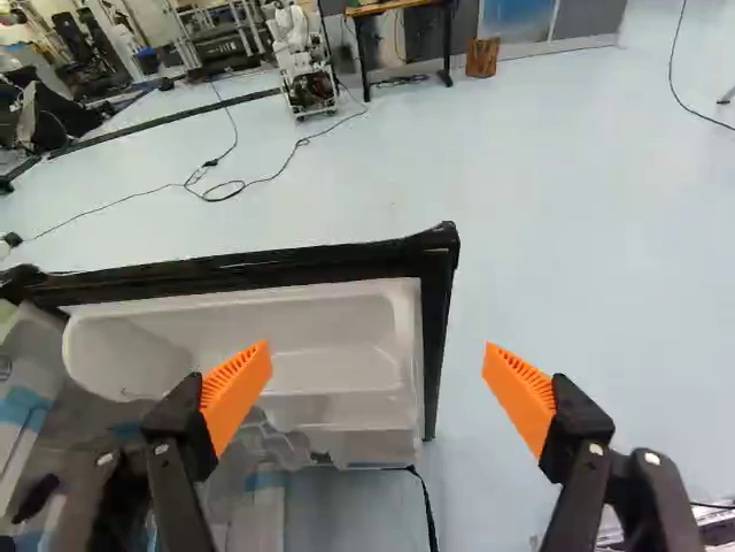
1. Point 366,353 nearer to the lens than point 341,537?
yes
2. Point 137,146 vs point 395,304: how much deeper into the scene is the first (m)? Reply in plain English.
by 2.727 m
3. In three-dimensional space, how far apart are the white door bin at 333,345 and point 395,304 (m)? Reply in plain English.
It's about 0.144 m.
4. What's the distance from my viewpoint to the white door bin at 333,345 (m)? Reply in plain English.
0.364 m or so.
